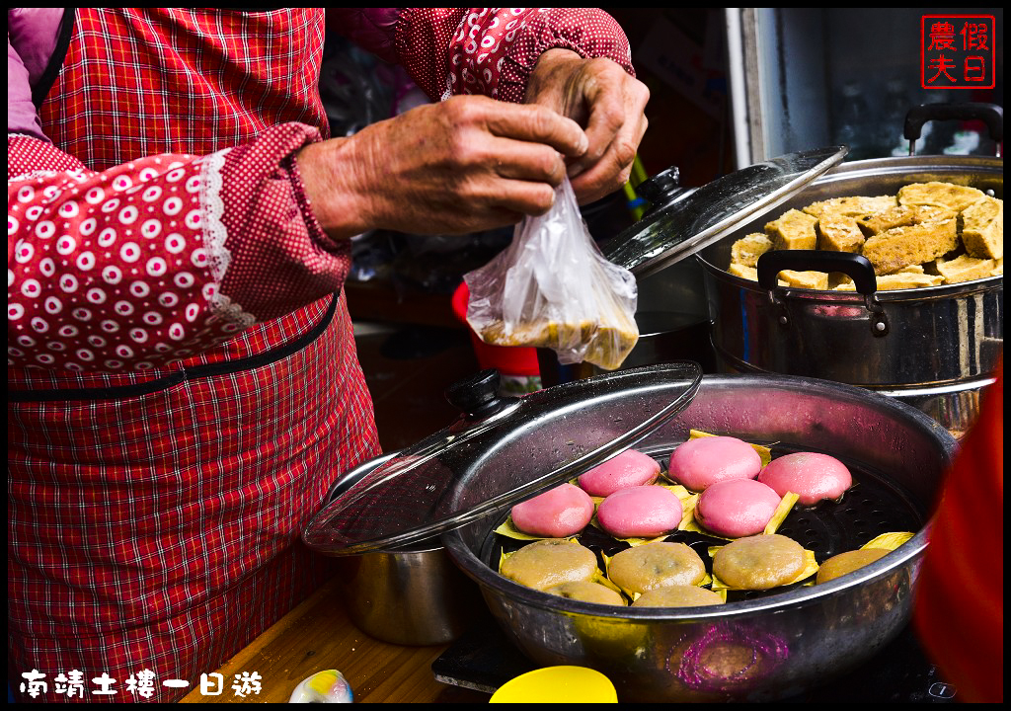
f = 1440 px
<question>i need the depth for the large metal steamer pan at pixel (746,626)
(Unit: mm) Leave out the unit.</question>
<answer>919</answer>
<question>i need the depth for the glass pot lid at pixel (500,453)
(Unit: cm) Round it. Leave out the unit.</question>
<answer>114</answer>
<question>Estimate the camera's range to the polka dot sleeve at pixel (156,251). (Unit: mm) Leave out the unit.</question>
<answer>909</answer>
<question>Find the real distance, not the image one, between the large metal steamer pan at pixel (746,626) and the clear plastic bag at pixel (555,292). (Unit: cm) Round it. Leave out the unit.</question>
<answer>29</answer>
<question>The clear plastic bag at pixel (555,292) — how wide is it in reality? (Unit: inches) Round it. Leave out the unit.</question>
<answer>5</answer>
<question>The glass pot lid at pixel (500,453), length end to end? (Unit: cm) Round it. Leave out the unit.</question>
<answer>33</answer>
